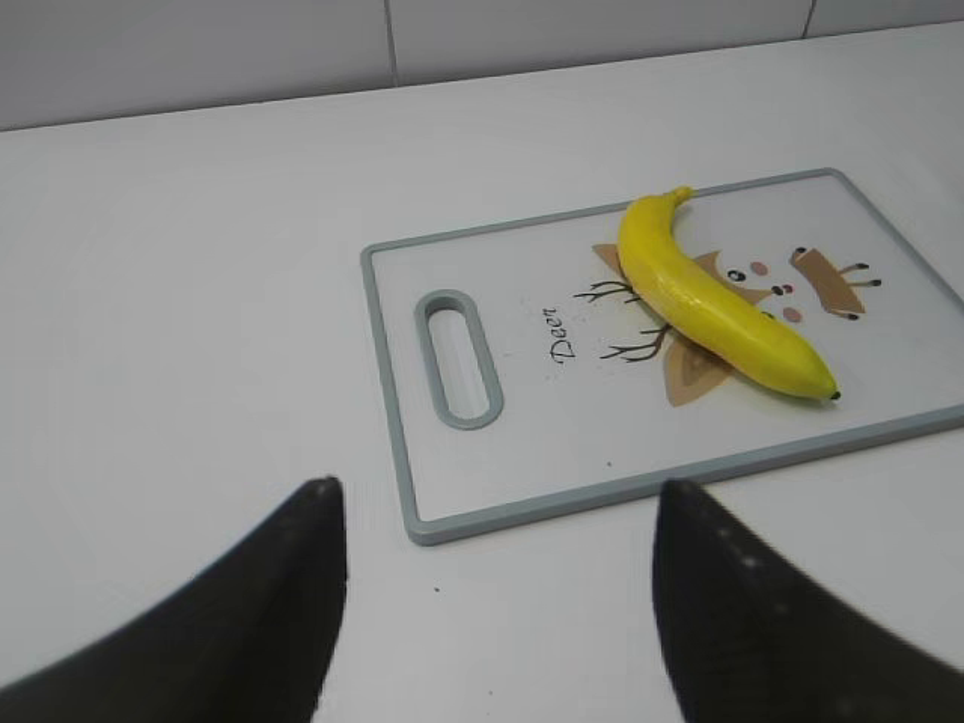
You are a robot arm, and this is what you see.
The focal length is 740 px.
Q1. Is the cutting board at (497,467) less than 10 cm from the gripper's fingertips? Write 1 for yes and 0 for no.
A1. 0

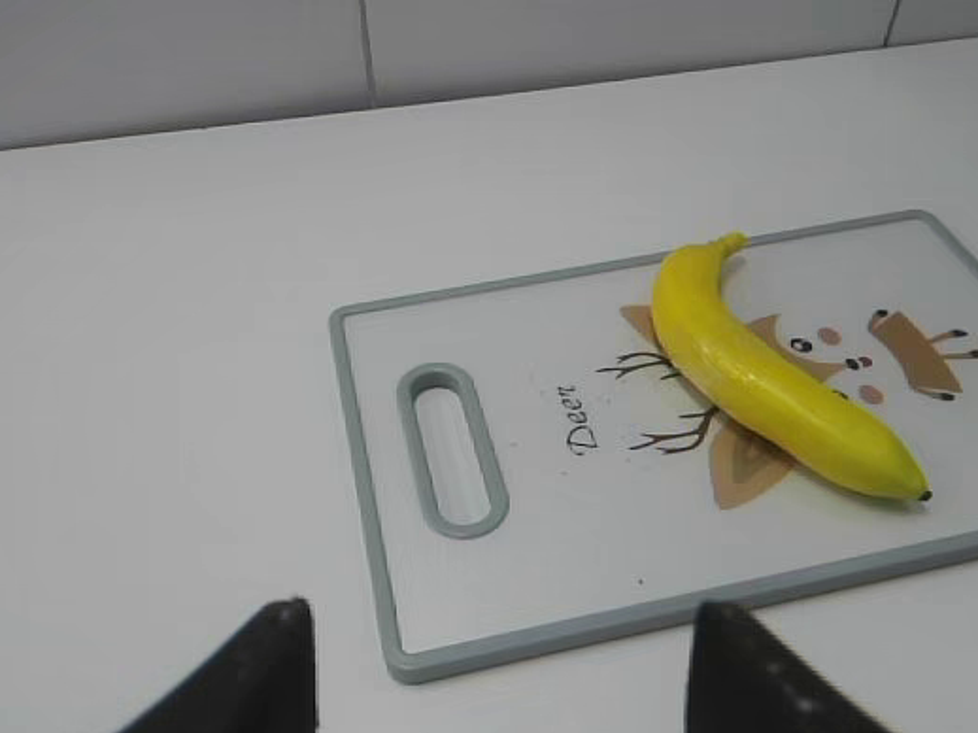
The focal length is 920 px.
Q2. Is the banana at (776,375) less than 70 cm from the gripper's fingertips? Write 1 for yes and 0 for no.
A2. 1

